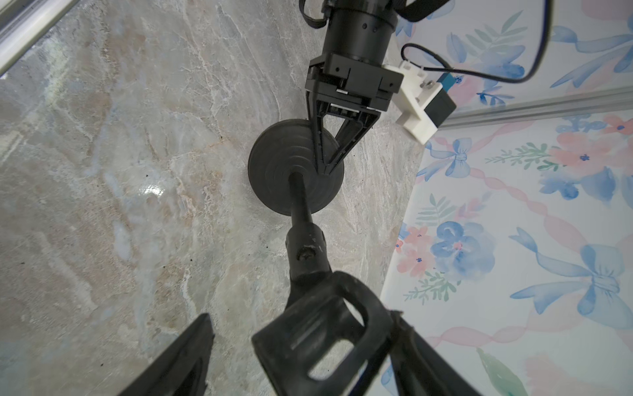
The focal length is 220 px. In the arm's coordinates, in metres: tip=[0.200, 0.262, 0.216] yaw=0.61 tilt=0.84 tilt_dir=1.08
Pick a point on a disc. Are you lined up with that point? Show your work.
Disc: at (282, 153)
Going straight down, the gripper lands at: (304, 324)
Gap right in the image ≈ 0.090 m (measured parallel to the ground, though from here the point appears left of the landing spot)
Gap up in the image ≈ 0.078 m
Image right, in the arm's axes = (cos(yaw), sin(yaw)) = (cos(0.61), sin(0.61)) = (0.820, 0.573)
Image up, in the arm's axes = (-sin(yaw), cos(yaw)) = (-0.573, 0.820)
Move = gap right × image right + gap up × image up = 0.090 × (0.820, 0.573) + 0.078 × (-0.573, 0.820) = (0.029, 0.116) m
New position = tip + move = (0.200, 0.262) + (0.029, 0.116) = (0.229, 0.378) m
Distance to move = √(0.029² + 0.116²) = 0.120 m
Lined up (within 0.02 m)? 0.120 ≥ 0.02, so no
